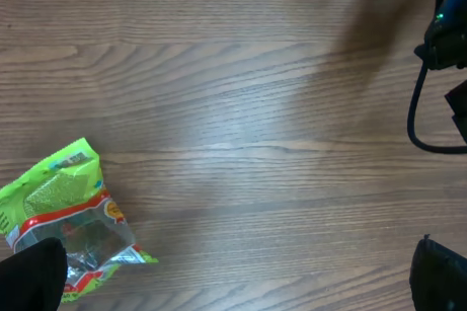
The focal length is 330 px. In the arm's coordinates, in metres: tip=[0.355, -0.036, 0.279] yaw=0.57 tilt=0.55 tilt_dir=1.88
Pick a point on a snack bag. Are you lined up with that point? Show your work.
Snack bag: at (56, 205)
Spot straight below the gripper: (194, 187)
Offset right in the image ≈ -0.132 m
Offset up in the image ≈ -0.013 m
Image right, in the arm's axes = (cos(yaw), sin(yaw)) = (cos(0.57), sin(0.57)) = (0.842, 0.540)
Image up, in the arm's axes = (-sin(yaw), cos(yaw)) = (-0.540, 0.842)
Move = offset right × image right + offset up × image up = -0.132 × (0.842, 0.540) + (-0.013) × (-0.540, 0.842) = (-0.104, -0.082) m
Goal = tip + move = (0.355, -0.036) + (-0.104, -0.082) = (0.251, -0.118) m
Distance to move = √((-0.104)² + (-0.082)²) = 0.132 m
Lined up (within 0.02 m)? 0.132 ≥ 0.02, so no
